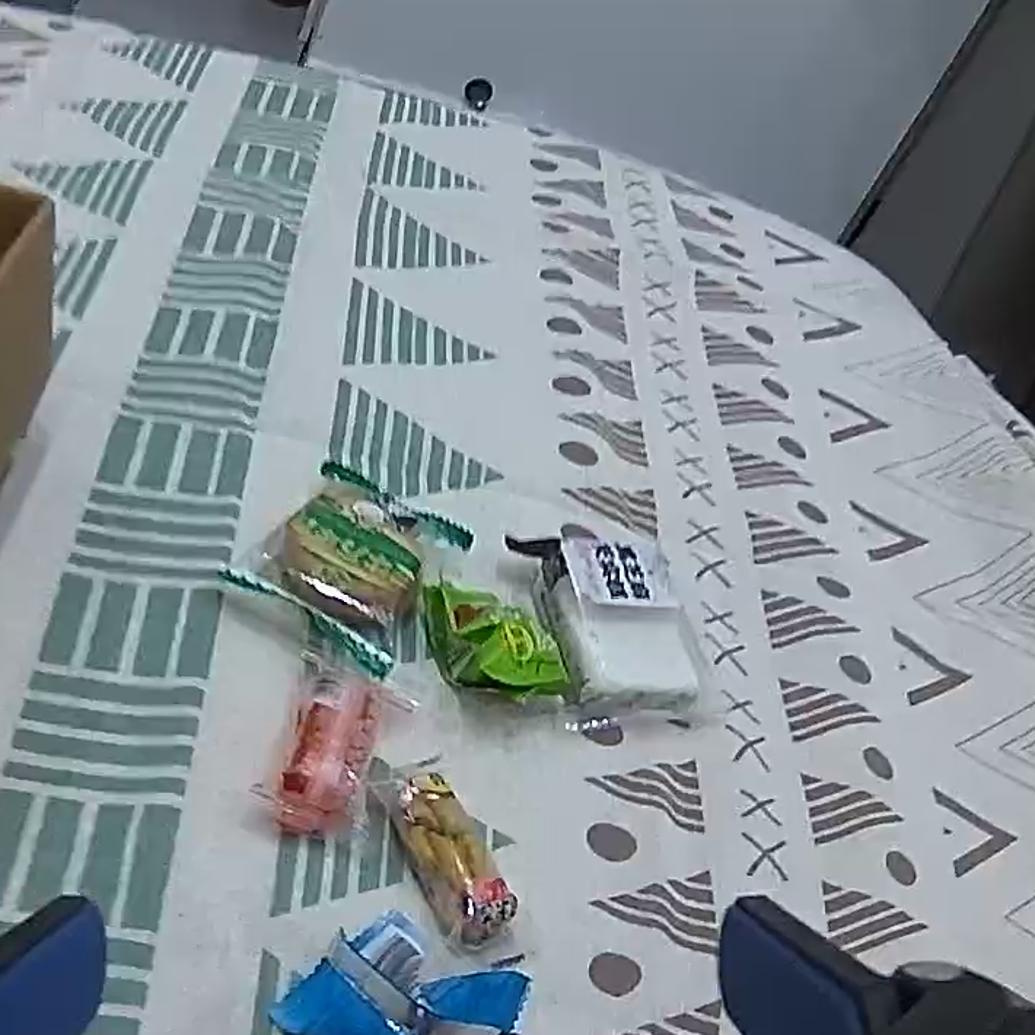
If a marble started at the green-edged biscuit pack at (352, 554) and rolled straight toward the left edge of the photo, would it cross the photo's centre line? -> no
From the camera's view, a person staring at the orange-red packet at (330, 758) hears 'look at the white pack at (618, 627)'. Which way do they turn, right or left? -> right
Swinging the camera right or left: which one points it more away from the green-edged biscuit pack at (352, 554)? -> right
